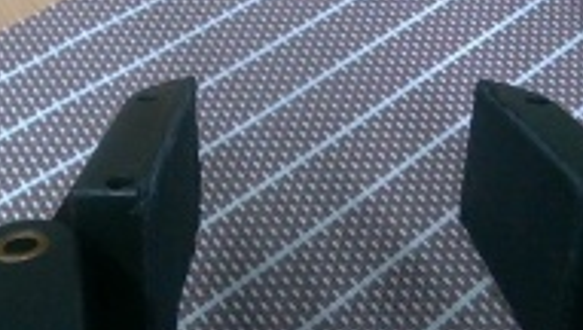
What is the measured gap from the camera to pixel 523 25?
14.9 centimetres

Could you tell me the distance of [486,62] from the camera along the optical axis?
0.14m

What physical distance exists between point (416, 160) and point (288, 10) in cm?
4.5

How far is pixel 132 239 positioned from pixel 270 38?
3.26 inches

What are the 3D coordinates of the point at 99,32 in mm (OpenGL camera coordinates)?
(-42, 29, -141)

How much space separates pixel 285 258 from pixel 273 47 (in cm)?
4.7

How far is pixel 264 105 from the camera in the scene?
0.14m

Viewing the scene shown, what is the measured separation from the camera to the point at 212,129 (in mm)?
132

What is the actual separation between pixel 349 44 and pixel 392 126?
0.072 ft

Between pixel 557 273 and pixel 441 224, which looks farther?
pixel 441 224

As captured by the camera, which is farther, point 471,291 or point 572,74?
point 572,74

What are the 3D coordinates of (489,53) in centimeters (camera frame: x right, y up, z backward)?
(4.3, 2.5, -14.5)

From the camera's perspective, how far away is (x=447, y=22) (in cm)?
14.8

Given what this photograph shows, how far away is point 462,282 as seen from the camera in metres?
0.12

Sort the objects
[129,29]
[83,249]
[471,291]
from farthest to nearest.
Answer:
[129,29] > [471,291] > [83,249]

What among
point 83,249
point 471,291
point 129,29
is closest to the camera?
point 83,249

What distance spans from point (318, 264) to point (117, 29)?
0.07 m

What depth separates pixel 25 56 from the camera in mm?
137

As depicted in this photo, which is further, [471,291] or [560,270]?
[471,291]

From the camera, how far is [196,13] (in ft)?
0.48

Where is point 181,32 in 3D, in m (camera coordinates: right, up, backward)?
(-0.024, 0.029, -0.142)

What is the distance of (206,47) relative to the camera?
5.54 inches

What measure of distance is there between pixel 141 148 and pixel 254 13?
0.08m
